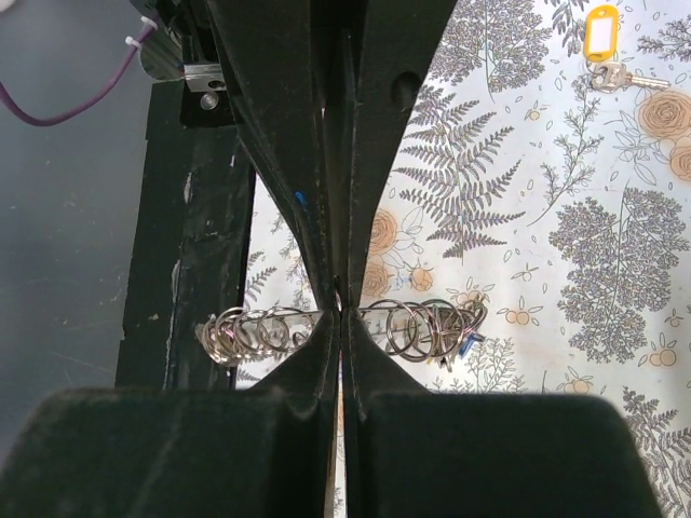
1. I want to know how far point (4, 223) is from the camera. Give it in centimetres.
47.0 cm
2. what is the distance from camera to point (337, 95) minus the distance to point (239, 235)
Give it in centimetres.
-27.5 cm
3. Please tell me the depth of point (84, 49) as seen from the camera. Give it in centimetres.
48.7 cm
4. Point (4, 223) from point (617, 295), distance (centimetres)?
60.5 cm
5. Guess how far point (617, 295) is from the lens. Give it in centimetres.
30.2 cm
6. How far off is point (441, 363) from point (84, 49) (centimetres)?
52.3 cm
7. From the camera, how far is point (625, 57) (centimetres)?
33.0 cm
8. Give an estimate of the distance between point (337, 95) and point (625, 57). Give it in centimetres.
32.9 cm
